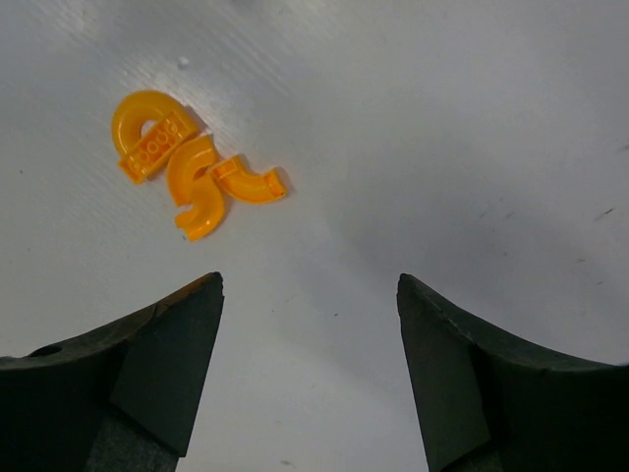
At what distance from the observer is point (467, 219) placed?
0.217 meters

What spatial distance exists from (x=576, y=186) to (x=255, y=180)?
174mm

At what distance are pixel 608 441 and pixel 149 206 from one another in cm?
23.6

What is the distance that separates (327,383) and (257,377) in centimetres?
5.0

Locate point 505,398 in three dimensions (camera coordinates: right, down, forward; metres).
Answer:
(0.029, 0.026, 0.061)

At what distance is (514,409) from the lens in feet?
0.192

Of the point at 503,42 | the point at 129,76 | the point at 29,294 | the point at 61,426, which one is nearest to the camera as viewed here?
the point at 61,426

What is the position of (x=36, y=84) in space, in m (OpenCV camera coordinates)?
(-0.158, -0.083, 0.211)

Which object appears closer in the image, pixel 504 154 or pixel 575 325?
pixel 504 154

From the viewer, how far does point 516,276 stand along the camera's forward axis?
0.227m

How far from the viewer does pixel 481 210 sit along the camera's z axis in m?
0.215

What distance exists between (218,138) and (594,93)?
19.4 cm

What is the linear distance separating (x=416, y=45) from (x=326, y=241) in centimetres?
11.4

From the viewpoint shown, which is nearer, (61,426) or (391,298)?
(61,426)

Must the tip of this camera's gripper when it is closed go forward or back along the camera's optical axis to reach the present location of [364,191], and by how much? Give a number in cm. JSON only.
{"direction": "forward", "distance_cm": 6.8}

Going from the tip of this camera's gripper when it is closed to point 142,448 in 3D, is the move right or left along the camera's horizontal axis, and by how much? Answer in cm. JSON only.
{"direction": "left", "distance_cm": 3.5}

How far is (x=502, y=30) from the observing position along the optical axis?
18.2 centimetres

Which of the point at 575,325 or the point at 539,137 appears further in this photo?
the point at 575,325

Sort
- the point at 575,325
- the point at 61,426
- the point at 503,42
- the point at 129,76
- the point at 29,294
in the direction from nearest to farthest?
1. the point at 61,426
2. the point at 503,42
3. the point at 129,76
4. the point at 575,325
5. the point at 29,294

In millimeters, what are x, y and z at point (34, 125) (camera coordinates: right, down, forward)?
(-166, -63, 220)

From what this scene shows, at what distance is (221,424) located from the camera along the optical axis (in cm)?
29.3

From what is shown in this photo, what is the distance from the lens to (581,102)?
19.0cm

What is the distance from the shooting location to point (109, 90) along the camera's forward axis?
0.686ft

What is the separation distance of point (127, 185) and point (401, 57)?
0.170 metres

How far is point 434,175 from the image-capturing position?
0.210 m

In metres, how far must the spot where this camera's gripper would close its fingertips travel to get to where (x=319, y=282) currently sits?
0.092

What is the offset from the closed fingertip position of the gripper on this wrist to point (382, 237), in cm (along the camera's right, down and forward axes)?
(4.1, -1.6, 7.6)
